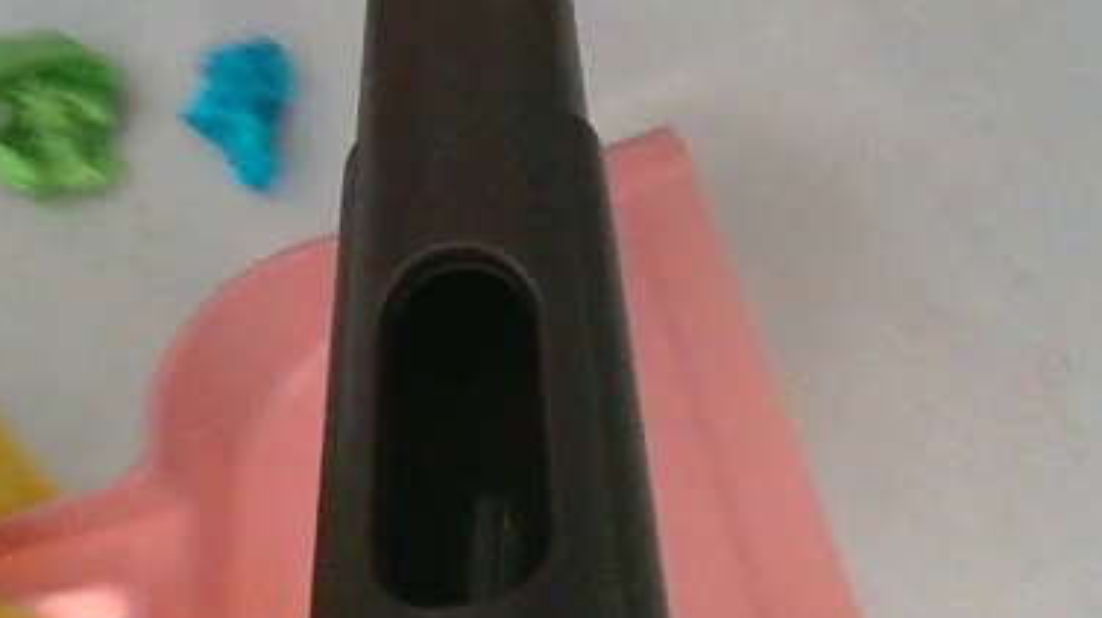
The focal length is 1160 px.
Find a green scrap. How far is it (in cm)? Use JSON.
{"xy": [45, 92], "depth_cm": 37.6}
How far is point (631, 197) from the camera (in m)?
0.265
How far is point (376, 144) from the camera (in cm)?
9.6
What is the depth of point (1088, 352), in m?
0.309
